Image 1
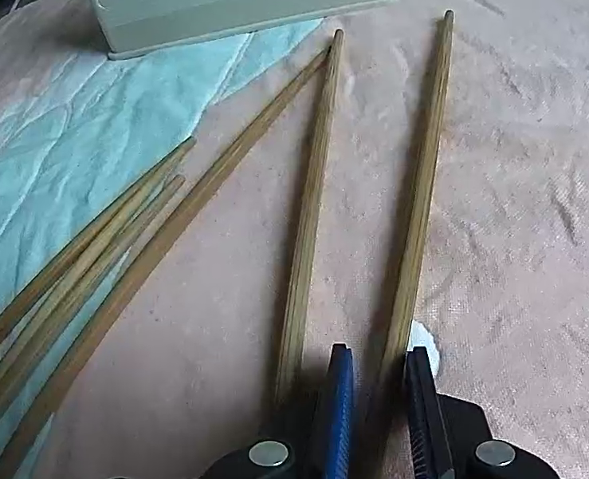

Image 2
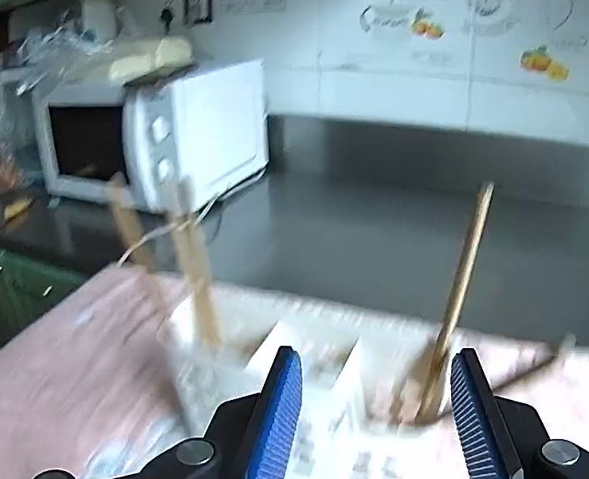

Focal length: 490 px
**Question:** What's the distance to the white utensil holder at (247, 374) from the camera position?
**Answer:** 11.6 inches

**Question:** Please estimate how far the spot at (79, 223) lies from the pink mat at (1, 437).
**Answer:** 22.5 inches

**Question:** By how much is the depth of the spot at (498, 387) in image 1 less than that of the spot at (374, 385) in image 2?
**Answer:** 8.3 inches

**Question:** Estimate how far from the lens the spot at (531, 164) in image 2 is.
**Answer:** 35.4 inches

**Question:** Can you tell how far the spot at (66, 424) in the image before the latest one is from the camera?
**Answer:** 5.6 inches

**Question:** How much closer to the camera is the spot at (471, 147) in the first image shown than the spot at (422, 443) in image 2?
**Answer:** 4.4 inches

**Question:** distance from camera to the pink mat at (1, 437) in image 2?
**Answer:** 15.9 inches

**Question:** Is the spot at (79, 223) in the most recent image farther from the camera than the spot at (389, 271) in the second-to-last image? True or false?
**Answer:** true

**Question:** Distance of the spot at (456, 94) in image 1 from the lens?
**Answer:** 7.3 inches

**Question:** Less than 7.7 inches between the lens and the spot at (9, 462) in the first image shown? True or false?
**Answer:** true

